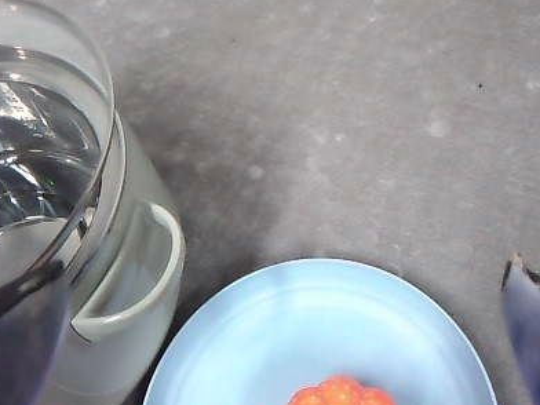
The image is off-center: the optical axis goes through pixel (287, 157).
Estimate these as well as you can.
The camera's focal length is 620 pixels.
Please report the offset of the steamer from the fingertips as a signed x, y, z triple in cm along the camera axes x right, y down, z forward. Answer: (-8.5, 4.4, 17.7)
